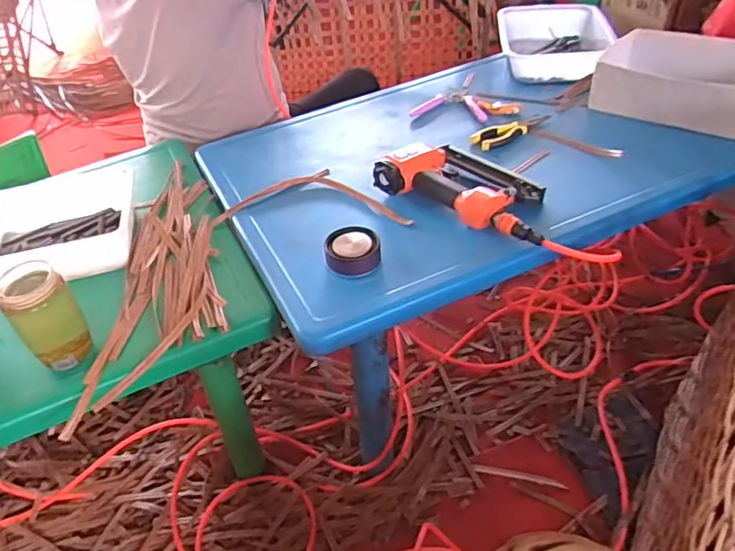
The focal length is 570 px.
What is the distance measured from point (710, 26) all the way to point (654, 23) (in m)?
0.148

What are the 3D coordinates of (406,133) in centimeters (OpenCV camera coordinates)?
(7.1, -27.3, 109.4)

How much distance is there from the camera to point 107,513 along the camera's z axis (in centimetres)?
103.5

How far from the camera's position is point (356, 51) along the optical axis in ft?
5.674

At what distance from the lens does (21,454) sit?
1113 millimetres

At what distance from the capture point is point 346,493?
1.062 metres

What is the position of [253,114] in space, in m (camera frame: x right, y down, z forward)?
(-0.267, -0.372, 1.282)

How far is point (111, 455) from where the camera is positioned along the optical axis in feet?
3.682

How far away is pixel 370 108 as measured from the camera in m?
1.173

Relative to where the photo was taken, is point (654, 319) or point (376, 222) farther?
point (654, 319)

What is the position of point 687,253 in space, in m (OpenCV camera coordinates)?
(0.755, -0.055, 1.464)

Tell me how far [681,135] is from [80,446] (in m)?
1.302

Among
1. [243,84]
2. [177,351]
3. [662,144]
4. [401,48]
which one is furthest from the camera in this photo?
[401,48]

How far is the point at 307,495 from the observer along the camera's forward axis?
1058 millimetres

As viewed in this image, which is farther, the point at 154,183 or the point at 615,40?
the point at 615,40

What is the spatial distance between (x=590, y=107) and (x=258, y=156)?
2.114 feet

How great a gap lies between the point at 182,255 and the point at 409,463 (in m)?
0.572

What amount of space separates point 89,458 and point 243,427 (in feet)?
1.317

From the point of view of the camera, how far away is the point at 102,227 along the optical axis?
90.6 cm

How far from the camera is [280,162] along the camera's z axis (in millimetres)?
1045

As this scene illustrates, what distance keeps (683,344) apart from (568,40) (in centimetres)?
72.7

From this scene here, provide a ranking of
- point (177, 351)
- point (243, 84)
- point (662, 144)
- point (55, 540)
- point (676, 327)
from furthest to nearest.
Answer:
point (676, 327), point (243, 84), point (662, 144), point (55, 540), point (177, 351)

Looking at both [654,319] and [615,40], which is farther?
[654,319]
